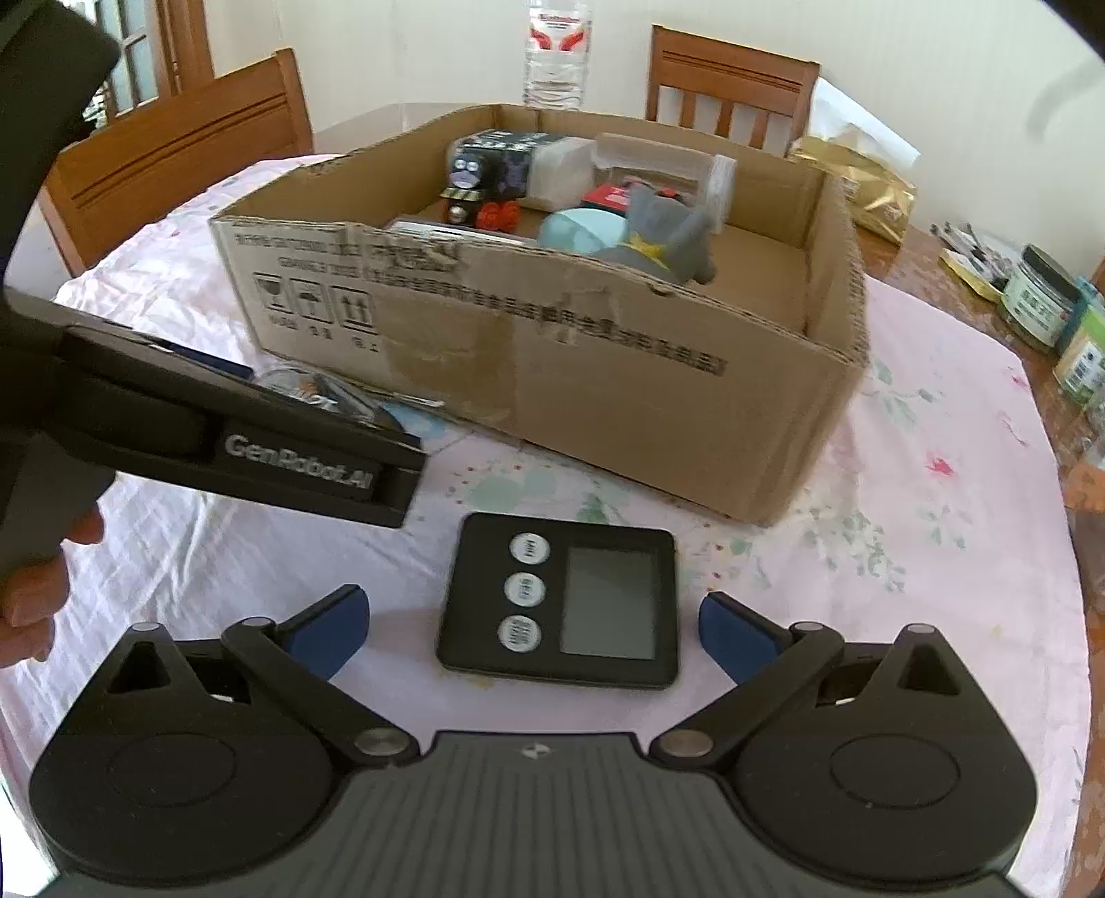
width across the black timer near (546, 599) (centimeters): 6.7
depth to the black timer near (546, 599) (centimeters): 14.6
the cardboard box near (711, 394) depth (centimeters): 13.1
